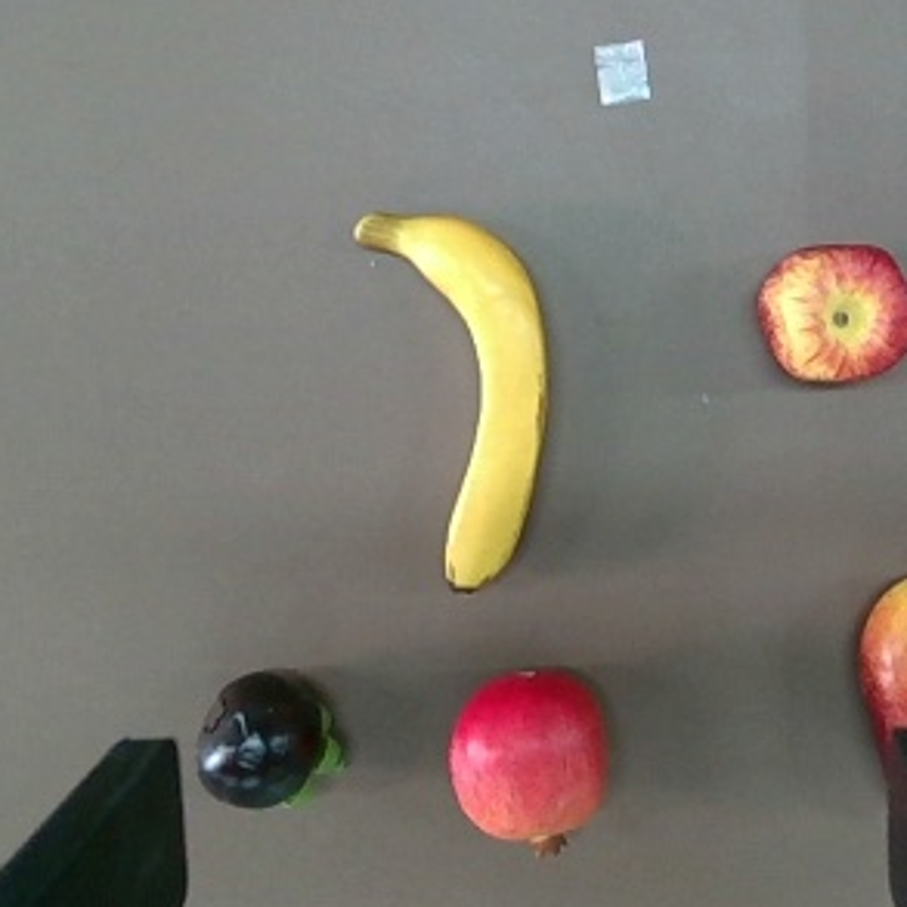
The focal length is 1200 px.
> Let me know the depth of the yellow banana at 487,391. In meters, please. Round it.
Somewhere near 0.58 meters.
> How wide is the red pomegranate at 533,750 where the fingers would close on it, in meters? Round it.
The red pomegranate at 533,750: about 0.08 meters.
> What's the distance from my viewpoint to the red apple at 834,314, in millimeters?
Estimated at 549 millimeters.
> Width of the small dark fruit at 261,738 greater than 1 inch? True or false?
True
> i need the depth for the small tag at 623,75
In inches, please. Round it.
Roughly 24 inches from the viewpoint.
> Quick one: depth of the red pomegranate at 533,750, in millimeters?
Somewhere near 556 millimeters.
